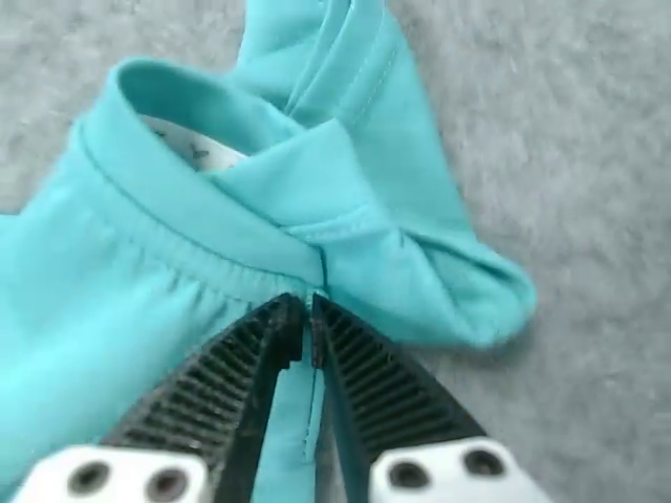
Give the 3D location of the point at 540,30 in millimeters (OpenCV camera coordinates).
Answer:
(64, -66, 146)

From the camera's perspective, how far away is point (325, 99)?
14.2 centimetres

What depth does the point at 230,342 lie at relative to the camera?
4.28 inches

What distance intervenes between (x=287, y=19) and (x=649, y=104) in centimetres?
11.2

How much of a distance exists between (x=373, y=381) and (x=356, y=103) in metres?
0.083

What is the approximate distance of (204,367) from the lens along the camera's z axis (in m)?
0.100

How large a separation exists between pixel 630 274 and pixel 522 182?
42 mm

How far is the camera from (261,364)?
104 millimetres

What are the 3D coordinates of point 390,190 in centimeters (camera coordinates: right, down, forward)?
(1.8, -1.7, 14.2)

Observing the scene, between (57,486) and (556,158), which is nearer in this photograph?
(57,486)

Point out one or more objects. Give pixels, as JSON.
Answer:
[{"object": "label", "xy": [194, 147]}, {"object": "collar", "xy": [200, 210]}]

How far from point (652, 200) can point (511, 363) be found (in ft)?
0.211

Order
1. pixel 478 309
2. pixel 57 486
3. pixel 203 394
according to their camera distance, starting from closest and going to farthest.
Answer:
pixel 57 486, pixel 203 394, pixel 478 309

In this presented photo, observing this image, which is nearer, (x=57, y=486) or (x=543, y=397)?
(x=57, y=486)

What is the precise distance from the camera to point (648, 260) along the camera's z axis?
142 mm

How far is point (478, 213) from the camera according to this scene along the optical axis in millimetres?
147

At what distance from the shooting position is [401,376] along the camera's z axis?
10.0cm

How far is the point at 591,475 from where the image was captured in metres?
0.143
